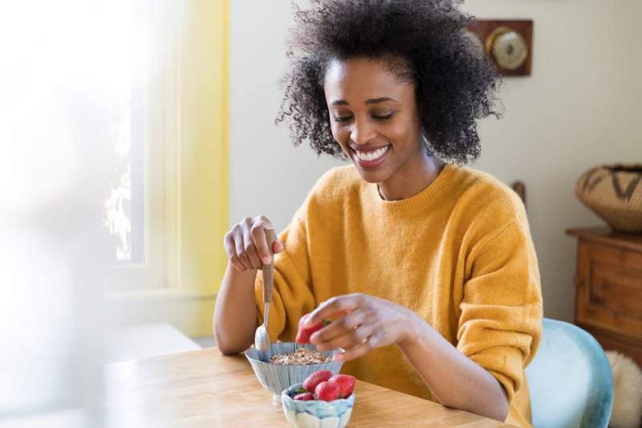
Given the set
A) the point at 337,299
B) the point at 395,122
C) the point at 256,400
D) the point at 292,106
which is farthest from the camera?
the point at 292,106

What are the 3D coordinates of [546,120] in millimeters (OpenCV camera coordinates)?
(796, -328, 2875)

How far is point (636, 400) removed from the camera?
238cm

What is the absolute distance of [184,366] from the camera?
1.30 meters

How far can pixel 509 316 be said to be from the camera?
1188 millimetres

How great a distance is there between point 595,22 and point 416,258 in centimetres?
183

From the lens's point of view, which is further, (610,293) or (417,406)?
(610,293)

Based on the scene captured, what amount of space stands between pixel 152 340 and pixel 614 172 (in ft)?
8.79

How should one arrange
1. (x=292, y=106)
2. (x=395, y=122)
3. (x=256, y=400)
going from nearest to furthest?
(x=256, y=400)
(x=395, y=122)
(x=292, y=106)

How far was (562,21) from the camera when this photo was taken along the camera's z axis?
284 centimetres

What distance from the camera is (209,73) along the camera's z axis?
35 cm

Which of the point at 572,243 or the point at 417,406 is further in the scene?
the point at 572,243

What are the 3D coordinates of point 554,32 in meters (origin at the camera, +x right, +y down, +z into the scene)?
(0.81, -0.63, 2.84)

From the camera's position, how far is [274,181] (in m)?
2.41

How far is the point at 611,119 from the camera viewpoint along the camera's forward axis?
9.82 ft

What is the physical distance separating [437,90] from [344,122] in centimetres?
17

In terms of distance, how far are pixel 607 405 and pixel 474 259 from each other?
307mm

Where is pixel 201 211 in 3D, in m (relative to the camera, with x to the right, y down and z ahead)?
(-0.04, 0.00, 0.28)

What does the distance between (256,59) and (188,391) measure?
1347 mm

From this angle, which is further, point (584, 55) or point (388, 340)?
point (584, 55)

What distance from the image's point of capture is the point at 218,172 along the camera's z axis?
0.33 meters

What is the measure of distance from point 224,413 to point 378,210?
0.58 meters

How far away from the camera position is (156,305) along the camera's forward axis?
210mm
